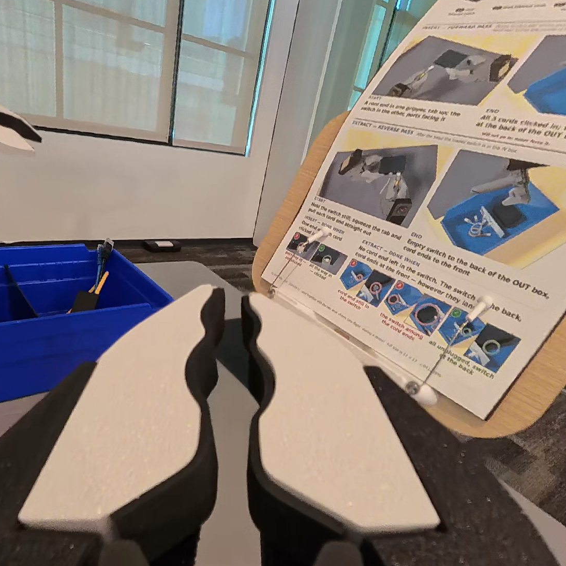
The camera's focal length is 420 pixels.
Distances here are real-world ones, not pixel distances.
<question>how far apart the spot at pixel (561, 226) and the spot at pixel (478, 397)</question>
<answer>0.139 m</answer>
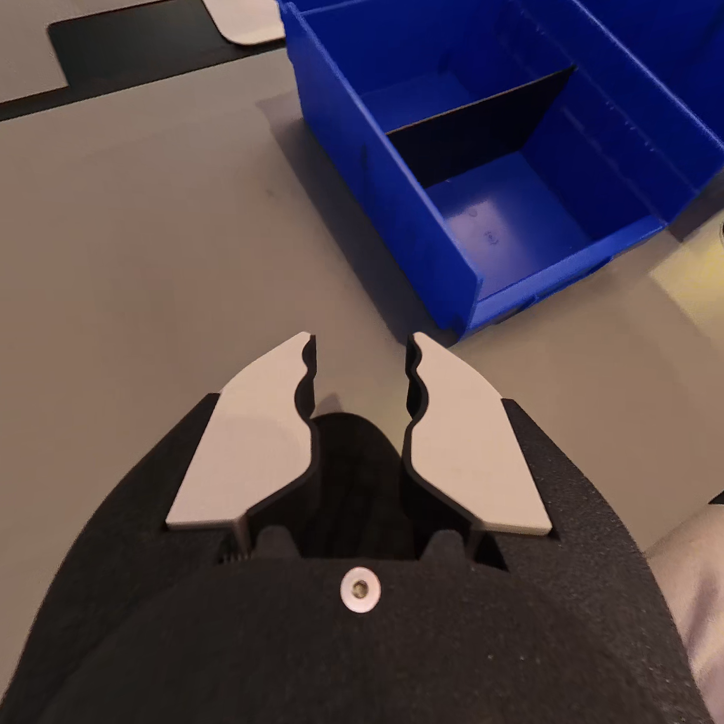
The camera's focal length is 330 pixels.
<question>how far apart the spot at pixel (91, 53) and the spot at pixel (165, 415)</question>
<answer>0.391 m</answer>
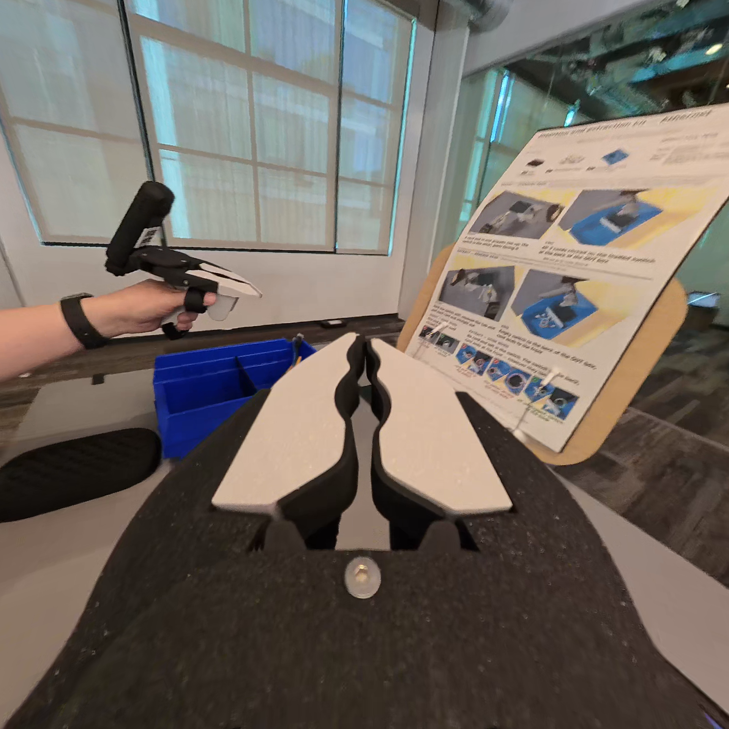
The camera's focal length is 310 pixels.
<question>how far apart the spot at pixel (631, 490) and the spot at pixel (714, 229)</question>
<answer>6.130 m</answer>
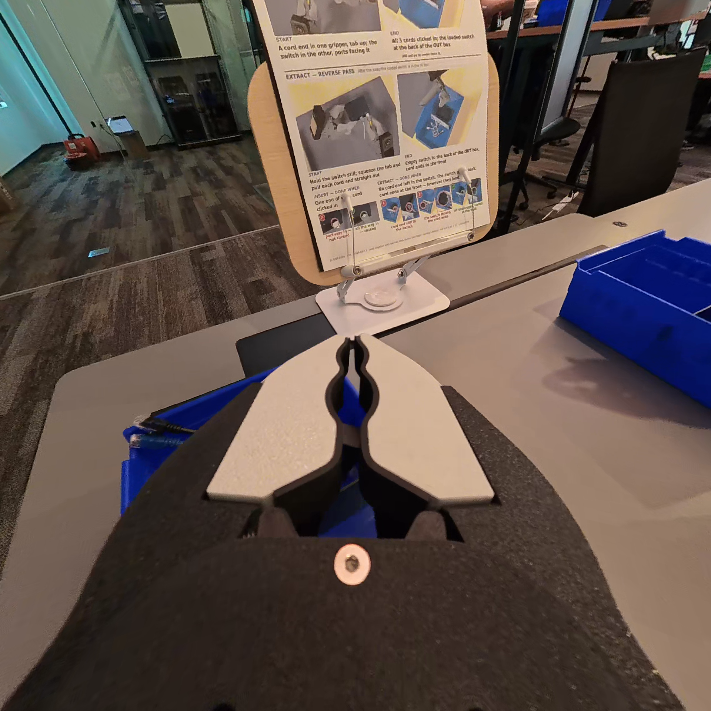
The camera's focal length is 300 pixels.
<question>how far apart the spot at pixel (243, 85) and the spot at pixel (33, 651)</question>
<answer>6.835 m</answer>
